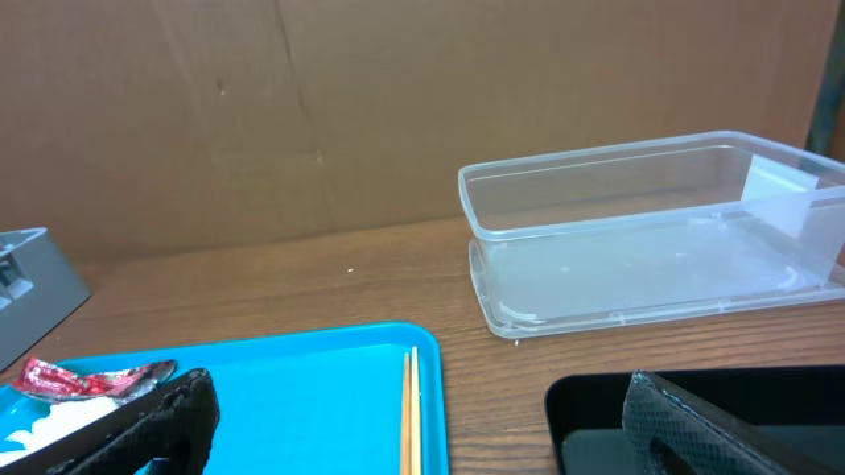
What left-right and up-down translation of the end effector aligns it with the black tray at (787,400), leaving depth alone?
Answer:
Right 22.2 cm; down 12.6 cm.
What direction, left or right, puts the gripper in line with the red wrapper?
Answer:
Left.
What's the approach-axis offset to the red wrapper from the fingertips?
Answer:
20.8 cm.
